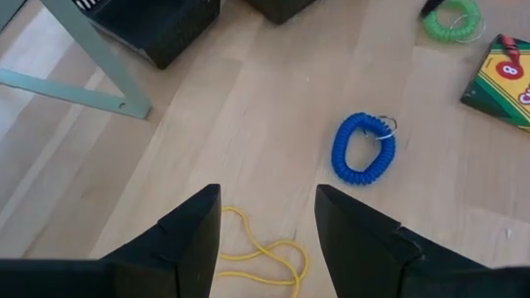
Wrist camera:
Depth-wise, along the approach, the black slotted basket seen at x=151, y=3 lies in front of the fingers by 27.8cm.
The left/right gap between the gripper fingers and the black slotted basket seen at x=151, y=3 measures 10.5cm left.
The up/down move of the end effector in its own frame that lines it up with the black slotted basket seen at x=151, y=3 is 8.2cm up.
